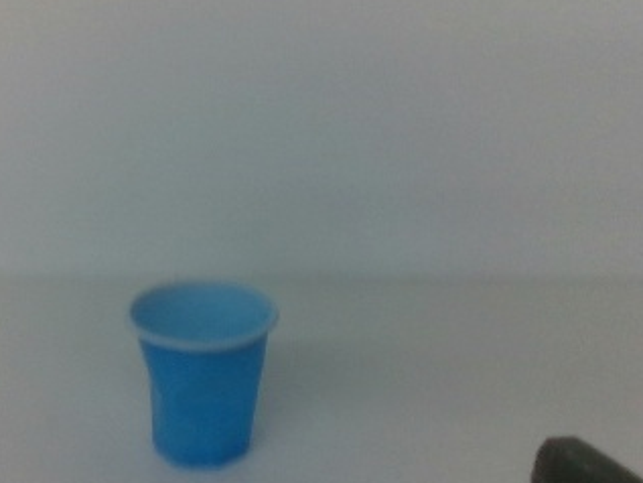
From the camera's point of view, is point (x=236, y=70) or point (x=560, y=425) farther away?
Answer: Point (x=236, y=70).
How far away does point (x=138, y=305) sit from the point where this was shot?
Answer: 44 centimeters.
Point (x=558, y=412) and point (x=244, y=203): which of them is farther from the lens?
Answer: Point (x=244, y=203).
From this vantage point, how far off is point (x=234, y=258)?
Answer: 65 centimeters.
